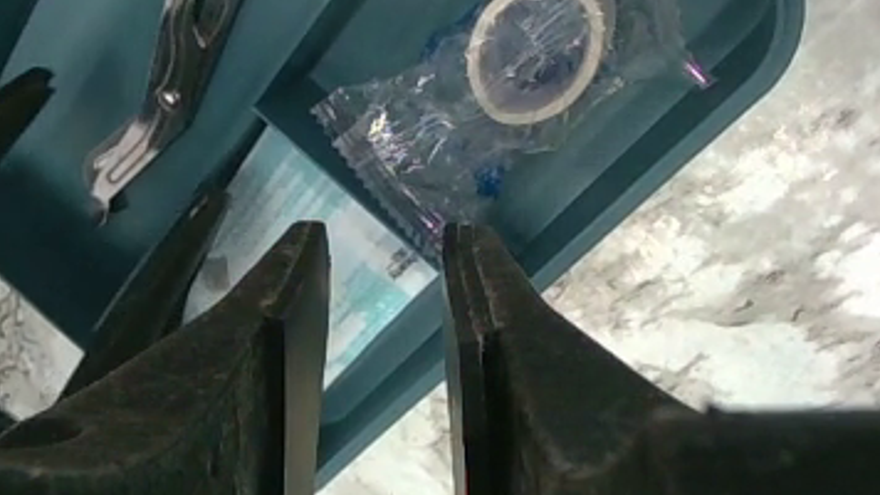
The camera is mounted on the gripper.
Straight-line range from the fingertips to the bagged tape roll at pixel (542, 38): seventy-seven millimetres.
